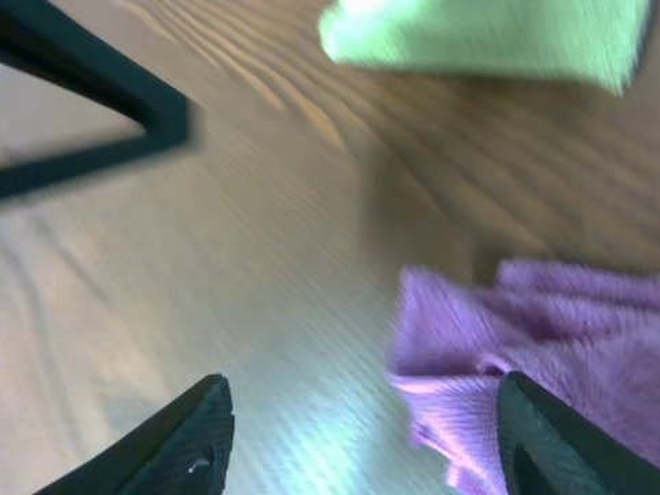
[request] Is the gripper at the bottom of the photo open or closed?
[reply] The gripper is open, with its two fingers apart.
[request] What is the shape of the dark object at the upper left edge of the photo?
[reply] The visible part of the dark object is angular, with two straight arms meeting at a pointed corner.
[request] what is distance of the purple cloth at x=609, y=343 to the camera
Measure in metres. Leave out the unit.
[reply] 0.154
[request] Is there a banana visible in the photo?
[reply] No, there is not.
